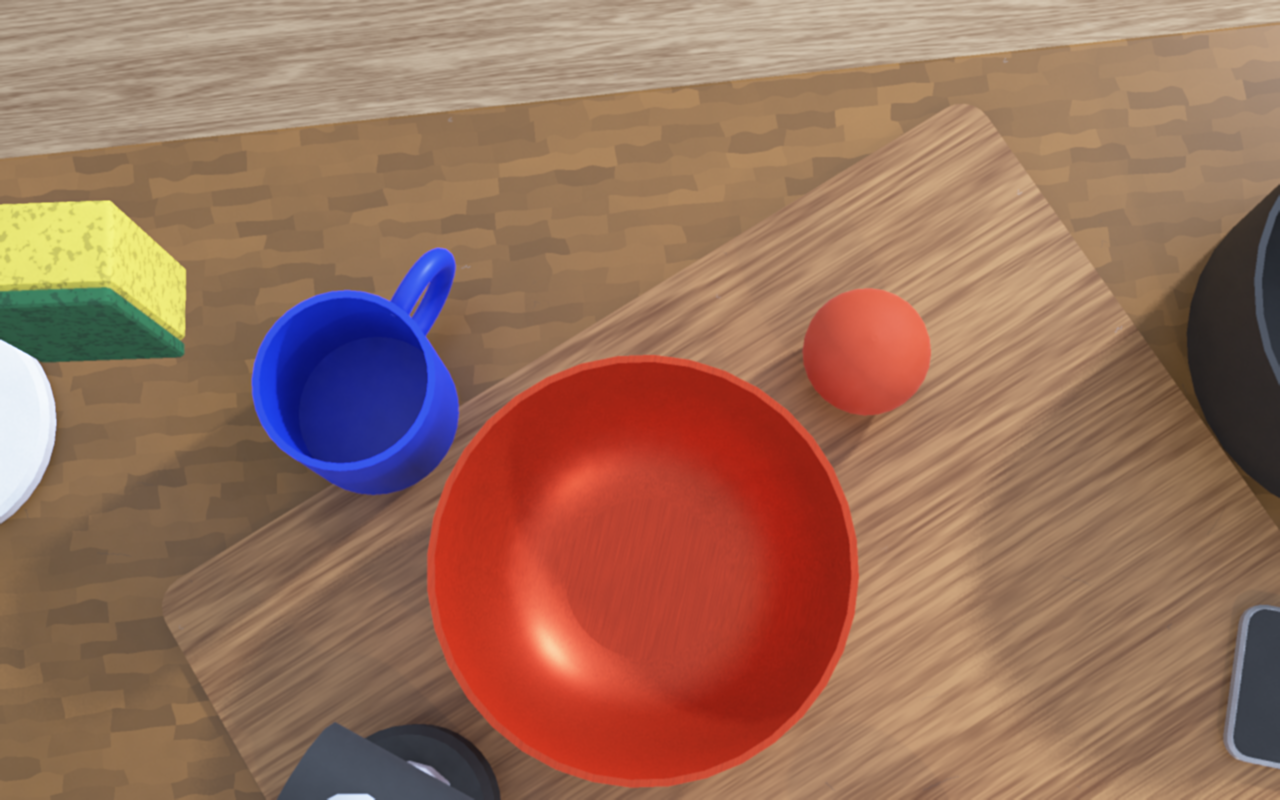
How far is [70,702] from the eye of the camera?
2.394ft

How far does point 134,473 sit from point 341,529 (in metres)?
0.101

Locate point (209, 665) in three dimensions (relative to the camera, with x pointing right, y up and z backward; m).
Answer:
(-0.194, -0.120, -0.729)

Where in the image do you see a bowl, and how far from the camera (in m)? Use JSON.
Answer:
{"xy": [642, 571], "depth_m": 0.730}

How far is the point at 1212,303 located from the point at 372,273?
384 mm

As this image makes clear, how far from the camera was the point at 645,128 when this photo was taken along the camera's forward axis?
0.776 meters

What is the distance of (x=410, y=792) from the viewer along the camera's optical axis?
22.70 inches

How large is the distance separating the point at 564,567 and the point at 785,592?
0.100 meters

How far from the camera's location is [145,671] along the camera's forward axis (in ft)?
2.401

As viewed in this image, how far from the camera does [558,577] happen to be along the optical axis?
729mm

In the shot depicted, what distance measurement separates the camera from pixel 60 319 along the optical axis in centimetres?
55.9

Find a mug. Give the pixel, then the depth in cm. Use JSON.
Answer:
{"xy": [362, 383], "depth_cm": 74.8}

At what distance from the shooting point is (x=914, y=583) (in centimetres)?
73.2

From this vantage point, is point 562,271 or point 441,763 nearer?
point 441,763

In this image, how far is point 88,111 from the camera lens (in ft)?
5.607

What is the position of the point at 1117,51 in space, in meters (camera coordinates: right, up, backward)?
(0.230, 0.168, -0.780)

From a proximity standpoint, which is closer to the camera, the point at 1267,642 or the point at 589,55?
the point at 1267,642

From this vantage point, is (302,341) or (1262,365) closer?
(1262,365)

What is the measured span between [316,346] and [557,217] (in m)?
0.130
